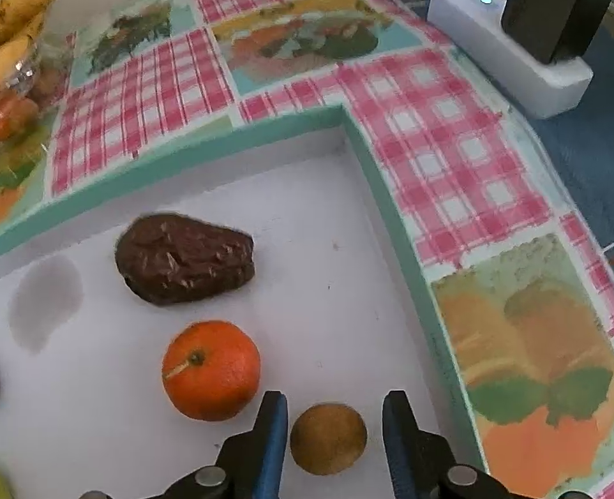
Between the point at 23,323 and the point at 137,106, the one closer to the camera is the point at 23,323.
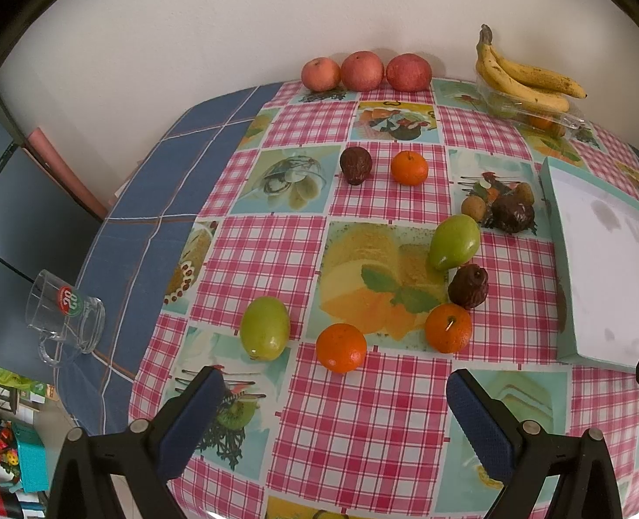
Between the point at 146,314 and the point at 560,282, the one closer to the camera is the point at 560,282.
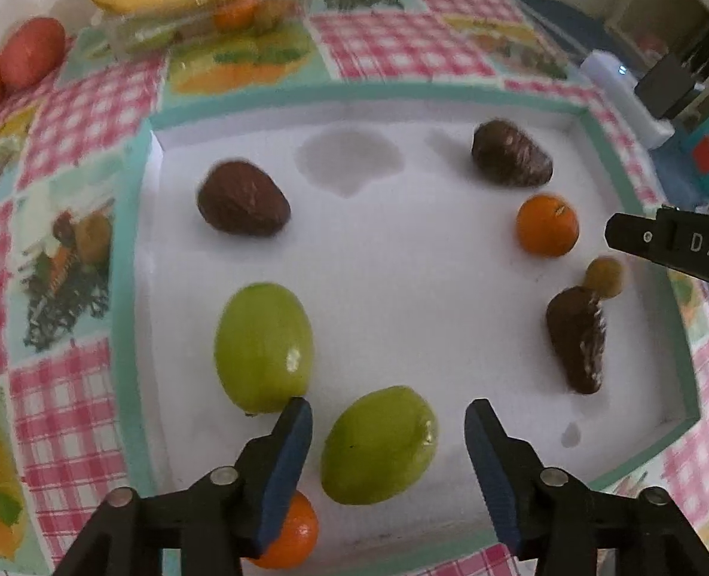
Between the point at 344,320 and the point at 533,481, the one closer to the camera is the point at 533,481.
